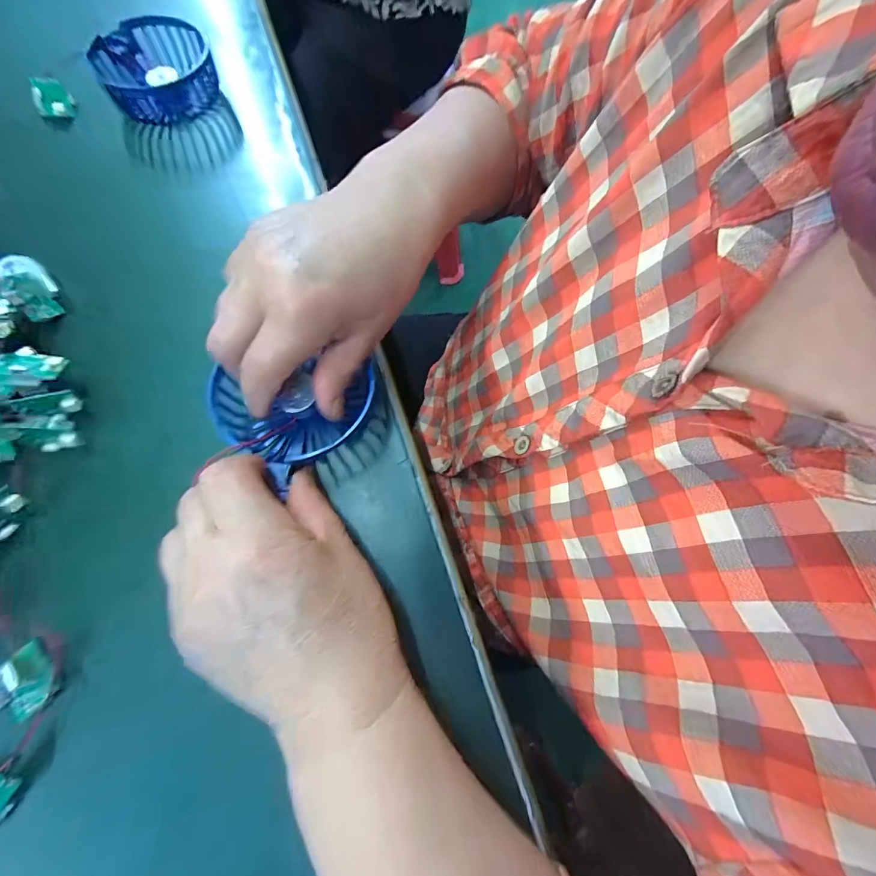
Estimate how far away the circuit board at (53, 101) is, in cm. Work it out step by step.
Opposite edges: (32, 99), (74, 99)
Real size ≈ 3.3 cm
Size in the image = 74 - 32 = 42 px
Focal length ≈ 390 px
Depth = focal length * real size / size in the image = 390 * 3.3 / 42 = 30.6 cm
